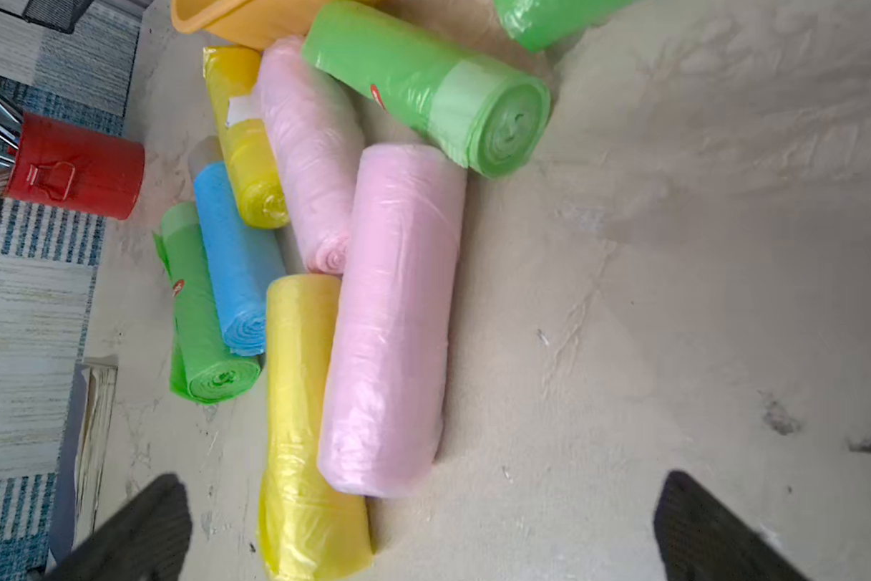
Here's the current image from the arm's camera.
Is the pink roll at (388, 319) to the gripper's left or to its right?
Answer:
left
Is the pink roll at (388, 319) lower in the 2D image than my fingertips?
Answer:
no
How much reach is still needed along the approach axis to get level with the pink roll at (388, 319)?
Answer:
about 10.1 cm
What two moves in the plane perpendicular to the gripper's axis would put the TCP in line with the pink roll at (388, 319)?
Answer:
left by 1.4 cm; down by 3.2 cm
